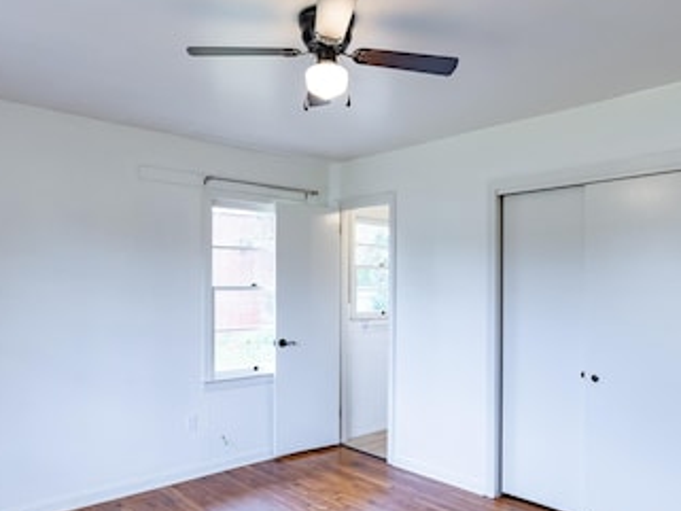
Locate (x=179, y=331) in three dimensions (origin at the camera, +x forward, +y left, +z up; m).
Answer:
(4.12, 1.14, -0.55)

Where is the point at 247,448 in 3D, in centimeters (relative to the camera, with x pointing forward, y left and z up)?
(447, 72, -151)

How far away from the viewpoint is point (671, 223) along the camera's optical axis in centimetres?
298

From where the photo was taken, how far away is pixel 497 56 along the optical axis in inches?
105

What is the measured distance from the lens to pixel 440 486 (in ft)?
13.0

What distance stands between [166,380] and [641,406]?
3016 millimetres

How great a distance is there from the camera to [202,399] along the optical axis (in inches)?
166

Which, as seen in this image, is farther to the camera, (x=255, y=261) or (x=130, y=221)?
(x=255, y=261)

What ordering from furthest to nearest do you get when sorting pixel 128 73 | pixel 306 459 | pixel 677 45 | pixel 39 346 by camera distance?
pixel 306 459
pixel 39 346
pixel 128 73
pixel 677 45

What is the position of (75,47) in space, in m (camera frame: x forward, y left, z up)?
(2.66, 1.18, 0.92)

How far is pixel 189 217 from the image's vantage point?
4.21 meters

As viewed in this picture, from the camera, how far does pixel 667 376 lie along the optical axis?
2957mm

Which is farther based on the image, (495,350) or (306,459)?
(306,459)

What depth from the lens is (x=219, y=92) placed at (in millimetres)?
3209

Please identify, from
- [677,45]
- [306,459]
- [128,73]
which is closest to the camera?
[677,45]

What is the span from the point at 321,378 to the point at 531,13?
3431mm

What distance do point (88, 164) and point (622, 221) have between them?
10.7ft

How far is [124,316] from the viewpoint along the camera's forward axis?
3.88 metres

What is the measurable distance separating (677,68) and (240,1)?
2075 millimetres

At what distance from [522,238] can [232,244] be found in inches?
86.5

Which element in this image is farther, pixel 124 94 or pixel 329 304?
pixel 329 304

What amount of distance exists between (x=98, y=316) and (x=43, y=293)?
1.19 ft

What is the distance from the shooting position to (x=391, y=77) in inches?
115
